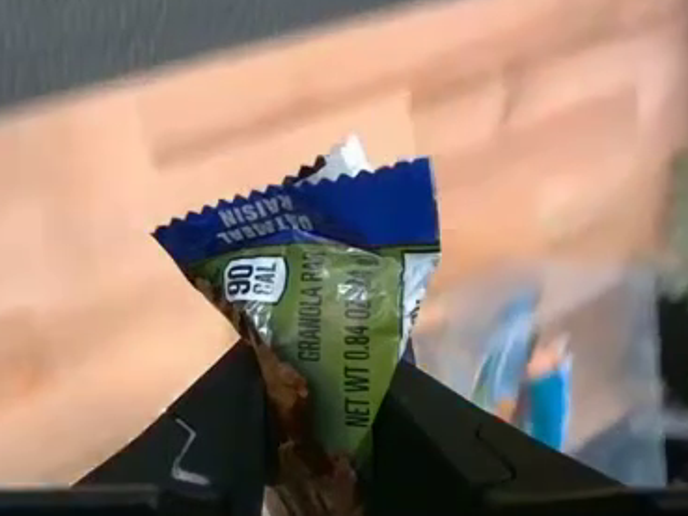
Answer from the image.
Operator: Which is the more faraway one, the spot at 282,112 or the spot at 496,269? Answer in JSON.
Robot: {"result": "spot at 496,269"}
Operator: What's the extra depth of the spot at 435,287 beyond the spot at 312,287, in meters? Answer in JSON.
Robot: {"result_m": 0.321}
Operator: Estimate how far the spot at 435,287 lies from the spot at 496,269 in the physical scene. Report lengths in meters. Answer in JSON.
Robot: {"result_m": 0.052}
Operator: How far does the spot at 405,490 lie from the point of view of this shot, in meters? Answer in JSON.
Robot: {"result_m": 0.073}
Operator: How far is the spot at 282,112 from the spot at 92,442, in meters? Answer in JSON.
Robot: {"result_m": 0.204}
